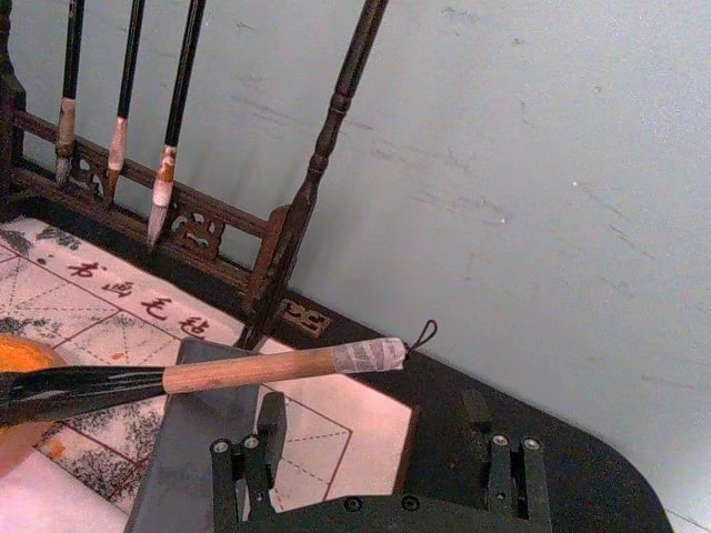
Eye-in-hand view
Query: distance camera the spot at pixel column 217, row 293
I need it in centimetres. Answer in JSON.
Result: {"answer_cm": 39.5}
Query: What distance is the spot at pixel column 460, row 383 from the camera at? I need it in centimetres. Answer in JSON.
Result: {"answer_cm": 41.7}
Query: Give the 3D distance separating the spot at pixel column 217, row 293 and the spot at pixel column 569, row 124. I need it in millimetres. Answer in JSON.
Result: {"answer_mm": 327}
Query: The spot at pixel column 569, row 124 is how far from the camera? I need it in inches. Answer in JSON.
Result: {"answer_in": 13.4}
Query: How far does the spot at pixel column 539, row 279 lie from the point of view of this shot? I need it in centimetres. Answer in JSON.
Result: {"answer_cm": 39.0}
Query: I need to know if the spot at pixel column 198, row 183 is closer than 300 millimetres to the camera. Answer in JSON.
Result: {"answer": false}
